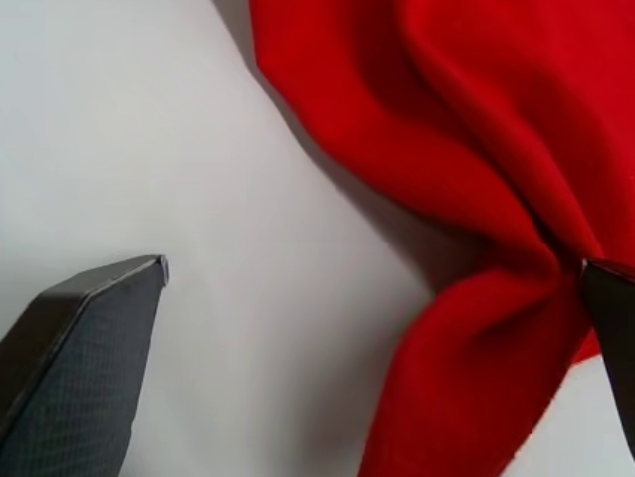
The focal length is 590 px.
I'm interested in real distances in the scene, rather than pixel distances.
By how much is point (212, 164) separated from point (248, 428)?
0.151 feet

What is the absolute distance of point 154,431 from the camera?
0.09 metres

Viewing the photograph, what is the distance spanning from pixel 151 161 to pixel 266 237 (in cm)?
2.4

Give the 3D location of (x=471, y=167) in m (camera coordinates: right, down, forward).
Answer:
(0.028, -0.013, 0.105)

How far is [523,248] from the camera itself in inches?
3.96

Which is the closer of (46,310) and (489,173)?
(46,310)

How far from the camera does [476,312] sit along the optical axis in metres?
0.10

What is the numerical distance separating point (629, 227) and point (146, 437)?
0.09 metres

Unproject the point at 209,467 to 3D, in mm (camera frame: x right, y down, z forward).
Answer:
(-16, 35, 91)

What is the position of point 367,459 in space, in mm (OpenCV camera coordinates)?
(7, 32, 87)

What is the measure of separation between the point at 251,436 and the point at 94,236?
41 mm

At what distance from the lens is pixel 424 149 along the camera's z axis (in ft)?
0.35

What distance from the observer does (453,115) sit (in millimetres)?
109

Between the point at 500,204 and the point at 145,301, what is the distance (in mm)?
62

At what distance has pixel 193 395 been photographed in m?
0.09

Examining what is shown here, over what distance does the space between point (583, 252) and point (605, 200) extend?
0.049 ft

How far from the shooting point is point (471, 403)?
90 mm

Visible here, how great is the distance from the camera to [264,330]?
0.328 feet

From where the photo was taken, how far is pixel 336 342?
0.10 m

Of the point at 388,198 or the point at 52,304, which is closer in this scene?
the point at 52,304

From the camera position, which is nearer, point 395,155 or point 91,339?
point 91,339
